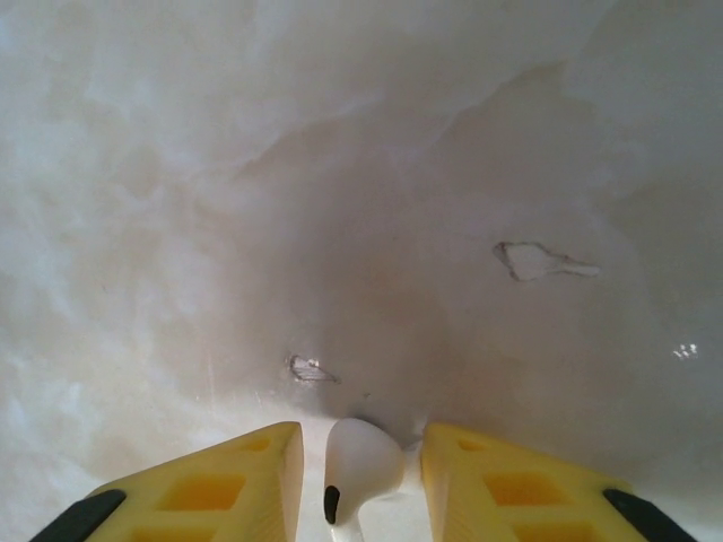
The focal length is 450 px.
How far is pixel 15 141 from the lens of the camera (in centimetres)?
10.3

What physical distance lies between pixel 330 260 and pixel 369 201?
1.4 centimetres

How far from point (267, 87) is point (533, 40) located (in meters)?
0.045

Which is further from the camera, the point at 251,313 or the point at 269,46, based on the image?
the point at 251,313

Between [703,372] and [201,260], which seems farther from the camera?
[201,260]

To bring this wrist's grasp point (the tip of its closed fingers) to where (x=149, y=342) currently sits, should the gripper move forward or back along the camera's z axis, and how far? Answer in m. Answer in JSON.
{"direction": "forward", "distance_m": 0.018}

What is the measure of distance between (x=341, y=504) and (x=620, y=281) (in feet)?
0.218

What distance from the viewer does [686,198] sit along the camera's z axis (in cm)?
6.6

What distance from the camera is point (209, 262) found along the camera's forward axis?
97 millimetres

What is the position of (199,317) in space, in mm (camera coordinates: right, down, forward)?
(-38, 10, 103)

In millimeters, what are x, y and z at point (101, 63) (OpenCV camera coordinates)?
(-53, -43, 89)

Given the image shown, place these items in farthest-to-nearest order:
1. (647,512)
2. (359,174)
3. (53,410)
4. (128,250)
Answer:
(53,410)
(128,250)
(359,174)
(647,512)

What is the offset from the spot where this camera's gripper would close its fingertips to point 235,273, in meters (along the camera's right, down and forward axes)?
(-0.028, -0.036, 0.002)

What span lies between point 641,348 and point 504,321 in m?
0.023

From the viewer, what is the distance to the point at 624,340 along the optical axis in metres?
0.075

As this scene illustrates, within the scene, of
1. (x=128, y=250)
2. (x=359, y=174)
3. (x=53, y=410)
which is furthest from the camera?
(x=53, y=410)

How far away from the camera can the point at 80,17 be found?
0.286ft

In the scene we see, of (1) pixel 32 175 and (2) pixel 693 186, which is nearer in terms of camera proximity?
(2) pixel 693 186

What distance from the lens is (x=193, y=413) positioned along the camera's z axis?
0.115m

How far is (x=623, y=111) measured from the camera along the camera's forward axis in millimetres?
64

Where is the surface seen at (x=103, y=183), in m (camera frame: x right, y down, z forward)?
(-0.058, -0.021, 0.099)

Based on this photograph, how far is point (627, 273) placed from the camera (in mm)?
71

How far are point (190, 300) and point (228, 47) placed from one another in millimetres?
54

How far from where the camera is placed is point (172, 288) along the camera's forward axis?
103 mm

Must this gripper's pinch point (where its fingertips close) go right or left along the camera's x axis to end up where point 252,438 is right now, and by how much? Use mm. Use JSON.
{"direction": "left", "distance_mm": 21}

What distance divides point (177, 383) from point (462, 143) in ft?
0.293

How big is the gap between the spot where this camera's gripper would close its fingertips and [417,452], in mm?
12
